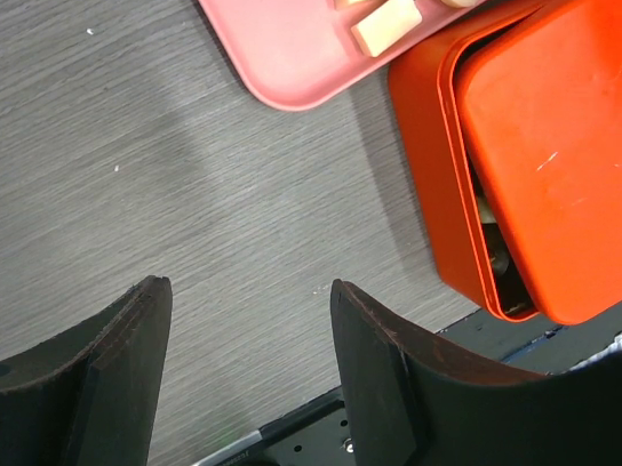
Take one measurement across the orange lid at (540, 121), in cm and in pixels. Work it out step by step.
Physical span ~ 17.2 cm
Endpoints: (540, 10), (540, 310)
Span in the image = 310 - 10 = 300 px
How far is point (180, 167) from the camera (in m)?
0.264
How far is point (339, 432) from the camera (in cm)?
35.0
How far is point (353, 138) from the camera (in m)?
0.285
